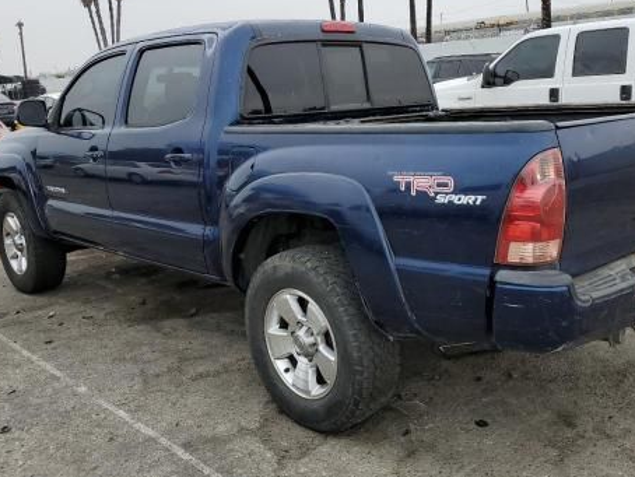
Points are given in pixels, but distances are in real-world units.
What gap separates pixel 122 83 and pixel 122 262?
2.63m

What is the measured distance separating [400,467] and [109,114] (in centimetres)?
277

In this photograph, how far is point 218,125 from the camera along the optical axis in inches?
140

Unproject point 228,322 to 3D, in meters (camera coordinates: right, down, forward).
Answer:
(-0.59, 0.56, 4.79)

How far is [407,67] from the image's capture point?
14.8 ft

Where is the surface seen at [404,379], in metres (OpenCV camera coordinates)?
(0.46, 0.74, 3.73)

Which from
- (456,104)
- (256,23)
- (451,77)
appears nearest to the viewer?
(256,23)

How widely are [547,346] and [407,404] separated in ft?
3.88

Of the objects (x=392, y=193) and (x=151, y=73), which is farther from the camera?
(x=151, y=73)

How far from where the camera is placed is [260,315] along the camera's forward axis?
3338mm

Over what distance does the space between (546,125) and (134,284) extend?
13.9ft

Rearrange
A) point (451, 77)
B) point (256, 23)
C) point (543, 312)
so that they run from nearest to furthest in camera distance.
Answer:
point (543, 312), point (256, 23), point (451, 77)

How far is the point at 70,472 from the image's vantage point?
3056 mm

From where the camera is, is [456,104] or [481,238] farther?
[456,104]

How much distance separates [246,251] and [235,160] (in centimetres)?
45

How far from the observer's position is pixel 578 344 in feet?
8.19

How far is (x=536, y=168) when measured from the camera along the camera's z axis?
2.32m

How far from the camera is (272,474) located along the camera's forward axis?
2.92 m

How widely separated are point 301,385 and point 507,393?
3.46 feet

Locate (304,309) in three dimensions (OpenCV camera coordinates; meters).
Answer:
(-0.06, 0.32, 3.22)

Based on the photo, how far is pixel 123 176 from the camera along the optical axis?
13.8 feet

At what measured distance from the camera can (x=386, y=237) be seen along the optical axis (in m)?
2.71
